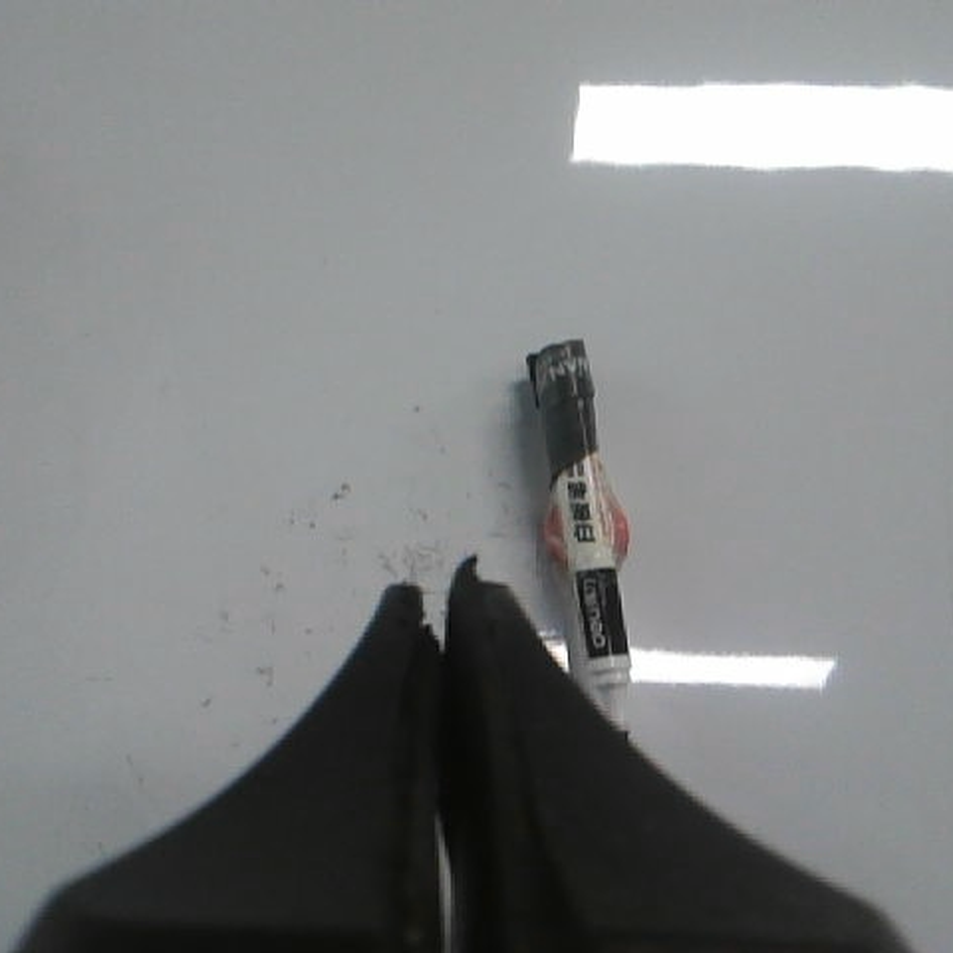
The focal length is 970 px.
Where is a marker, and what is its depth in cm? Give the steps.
Pixel: (584, 525)
Edges: (548, 346), (624, 726)
Size in pixels = sqrt((624 - 548)^2 + (726 - 346)^2) = 388 px
Physical size ≈ 13.2 cm
Distance = focal length * physical size / size in pixels = 970 * 13.2 / 388 = 33.0 cm
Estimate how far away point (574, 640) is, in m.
0.336
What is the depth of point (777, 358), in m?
0.373
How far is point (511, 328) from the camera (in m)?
0.373
